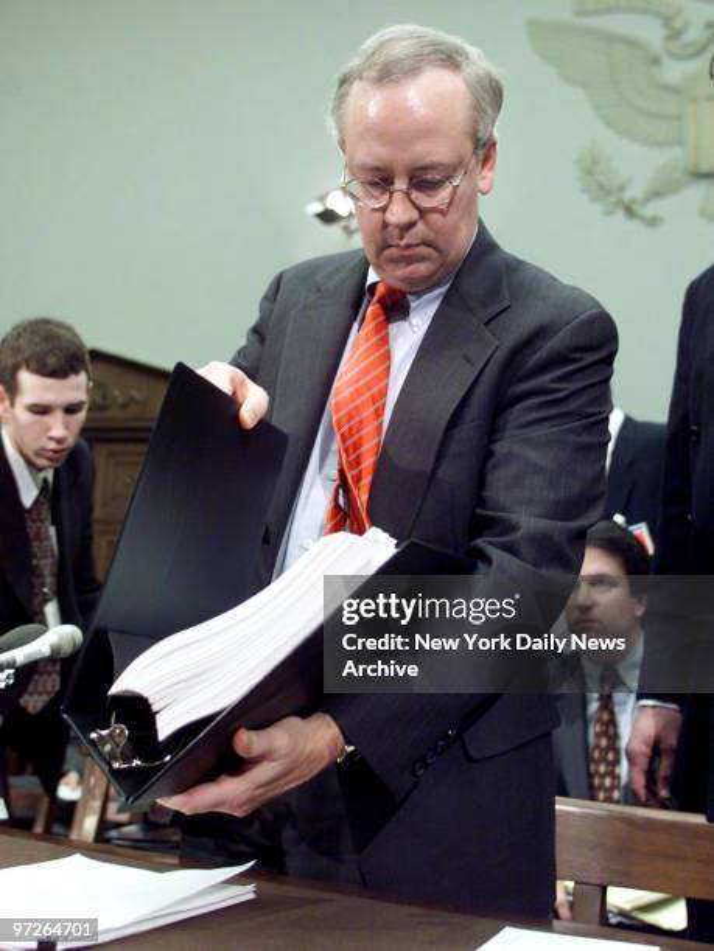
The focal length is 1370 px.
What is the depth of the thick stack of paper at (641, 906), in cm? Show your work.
Endpoints: (606, 898), (687, 918)
Physical size ≈ 14.1 cm
Size in pixels = √((687 - 606)² + (918 - 898)²) = 83 px
Distance = focal length · physical size / size in pixels = 1370 · 14.1 / 83 = 232.7 cm
